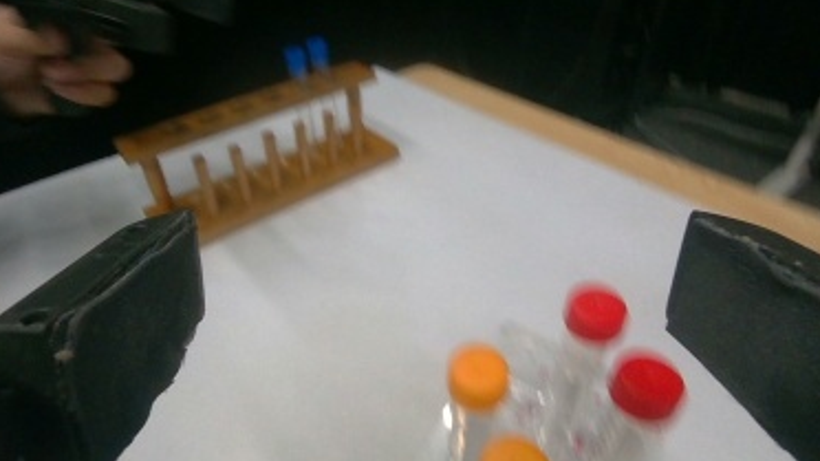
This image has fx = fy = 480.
the orange cap seen at (477, 371) grip opening: 2.0 centimeters
camera-to-wooden tube rack seen at (234, 199) distance: 42.7 centimeters
distance between the wooden tube rack seen at (234, 199) and the orange cap seen at (477, 371): 31.8 centimeters
